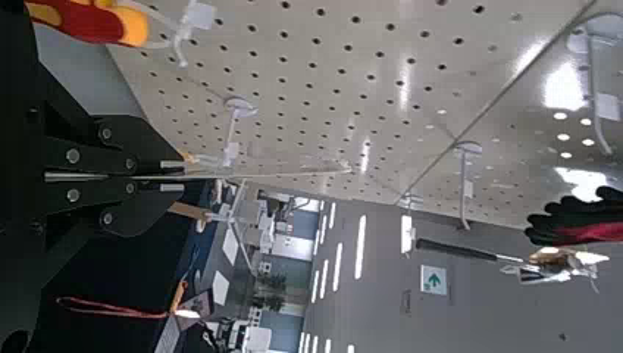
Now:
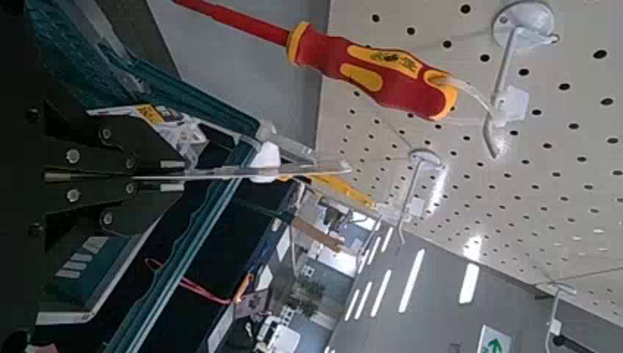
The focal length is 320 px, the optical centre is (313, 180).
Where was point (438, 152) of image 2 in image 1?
[244, 96]
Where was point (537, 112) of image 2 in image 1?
[283, 34]
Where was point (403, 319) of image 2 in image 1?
[360, 284]
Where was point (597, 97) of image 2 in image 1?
[310, 8]
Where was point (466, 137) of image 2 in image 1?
[254, 74]
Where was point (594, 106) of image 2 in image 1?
[314, 17]
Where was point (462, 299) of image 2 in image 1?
[403, 249]
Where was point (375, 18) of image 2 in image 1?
out of view
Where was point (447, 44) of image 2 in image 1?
out of view
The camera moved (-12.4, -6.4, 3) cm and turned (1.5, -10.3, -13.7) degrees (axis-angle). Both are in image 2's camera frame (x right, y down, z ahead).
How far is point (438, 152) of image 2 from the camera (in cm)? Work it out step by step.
In image 1: (244, 96)
Lens distortion: small
With the camera's turn undone = (244, 96) rotated by (-1.5, 10.3, 13.7) degrees = (322, 99)
Parallax in x = 322 - 438 = -116 px
Pixels from centre = 322 - 313 = 9 px
Depth = (focal length * move right - pixels from centre * move ahead) / parallax = (320 * (-12.4) - 9 * 3) / (-116) = (-3968 - 27) / (-116) = -3995 / (-116) = 34.4 cm
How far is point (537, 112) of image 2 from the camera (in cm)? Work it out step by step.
In image 1: (283, 34)
Lens distortion: small
With the camera's turn undone = (283, 34) rotated by (-1.5, 10.3, 13.7) degrees = (375, 47)
Parallax in x = 375 - 537 = -162 px
Pixels from centre = 375 - 313 = 62 px
Depth = (focal length * move right - pixels from centre * move ahead) / parallax = (320 * (-12.4) - 62 * 3) / (-162) = (-3968 - 186) / (-162) = -4154 / (-162) = 25.6 cm
